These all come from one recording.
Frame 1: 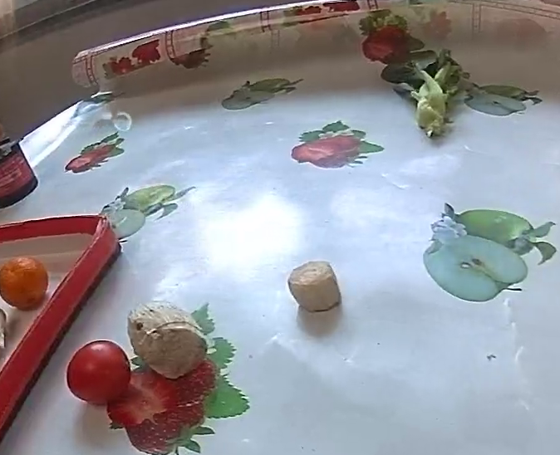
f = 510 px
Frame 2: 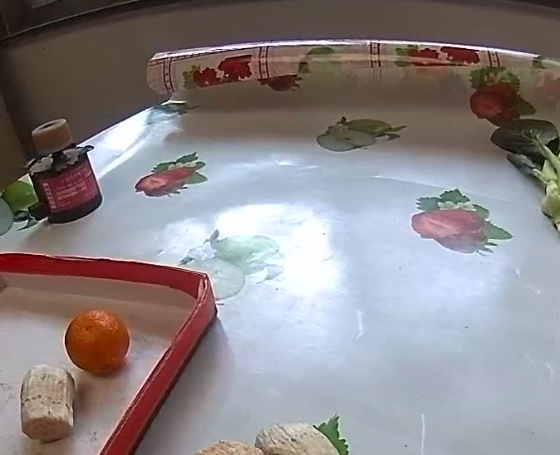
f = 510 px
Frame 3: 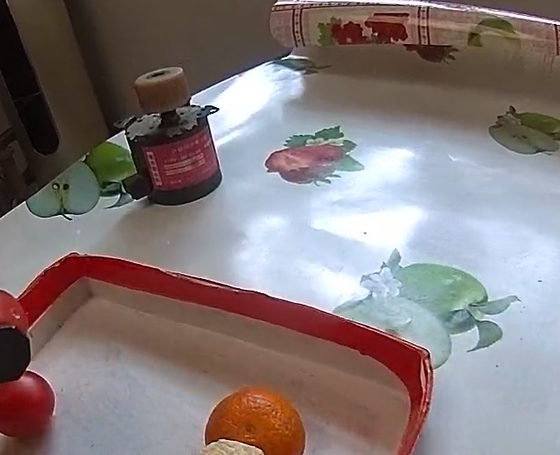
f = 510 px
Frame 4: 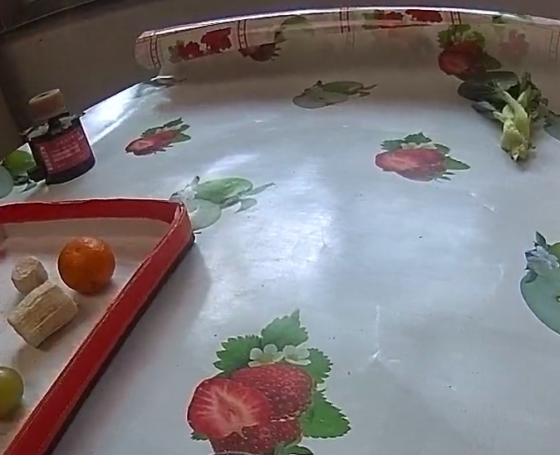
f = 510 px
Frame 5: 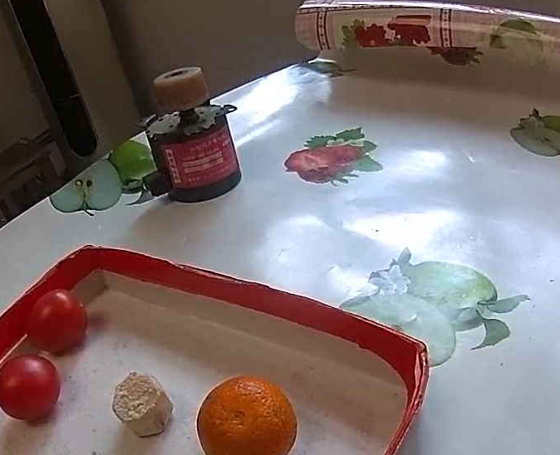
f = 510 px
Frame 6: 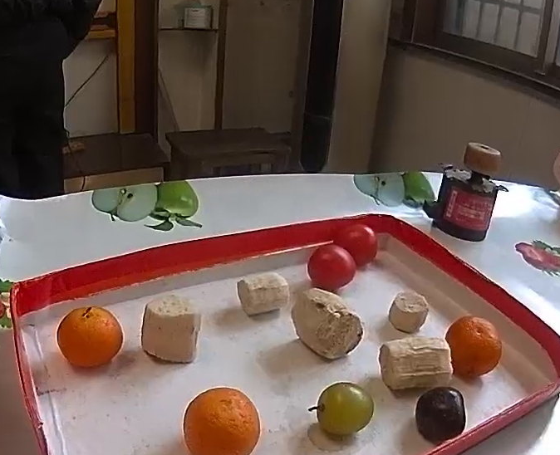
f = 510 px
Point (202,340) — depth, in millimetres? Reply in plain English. About 293 mm.
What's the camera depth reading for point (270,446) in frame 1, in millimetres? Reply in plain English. It's about 204 mm away.
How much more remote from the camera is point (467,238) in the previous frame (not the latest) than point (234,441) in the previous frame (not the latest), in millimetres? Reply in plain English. Depth difference is 121 mm.
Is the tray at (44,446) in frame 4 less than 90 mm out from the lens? no
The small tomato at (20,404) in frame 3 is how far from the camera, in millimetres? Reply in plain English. It's 193 mm away.
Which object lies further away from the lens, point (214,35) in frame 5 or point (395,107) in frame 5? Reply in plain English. Looks like point (214,35) in frame 5.
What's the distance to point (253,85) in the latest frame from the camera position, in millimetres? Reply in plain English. Looks like 2207 mm.
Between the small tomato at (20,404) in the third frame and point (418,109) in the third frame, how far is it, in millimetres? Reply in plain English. Around 395 mm.
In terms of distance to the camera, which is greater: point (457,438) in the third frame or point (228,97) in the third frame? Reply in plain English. My answer is point (228,97) in the third frame.
